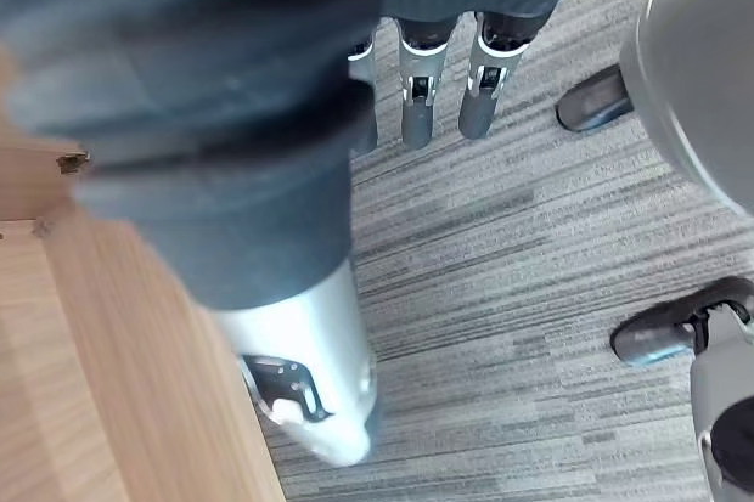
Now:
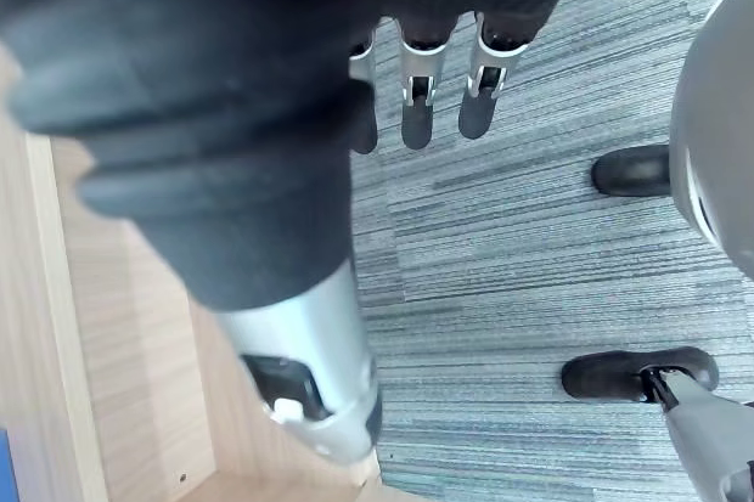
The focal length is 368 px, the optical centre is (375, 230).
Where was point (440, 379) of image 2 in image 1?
hidden
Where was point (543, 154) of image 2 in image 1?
[381, 244]
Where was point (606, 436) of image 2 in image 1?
[471, 480]
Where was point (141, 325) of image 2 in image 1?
[49, 447]
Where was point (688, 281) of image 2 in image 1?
[507, 342]
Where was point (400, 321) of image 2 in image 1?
hidden
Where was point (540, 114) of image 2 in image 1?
[373, 211]
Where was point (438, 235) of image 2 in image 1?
hidden
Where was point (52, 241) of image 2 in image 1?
out of view
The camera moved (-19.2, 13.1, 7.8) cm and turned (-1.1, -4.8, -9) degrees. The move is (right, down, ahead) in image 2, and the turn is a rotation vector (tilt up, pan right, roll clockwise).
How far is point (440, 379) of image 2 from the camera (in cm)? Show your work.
Match in image 1: hidden, so can't triangulate
Depth by eye ≈ 63.9 cm
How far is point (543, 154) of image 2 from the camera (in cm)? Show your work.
Match in image 1: (381, 244)
Lens distortion: small
Without the rotation = (381, 244) rotated by (1.1, 4.8, 9) degrees = (410, 240)
Parallax in x = 410 − 543 = -133 px
Pixels from centre = 410 − 375 = 35 px
Depth = (focal length × move right − pixels from centre × move ahead) / parallax = (368 × (-19.2) − 35 × 7.8) / (-133) = (-7065.6 − 273) / (-133) = -7338.6 / (-133) = 55.2 cm
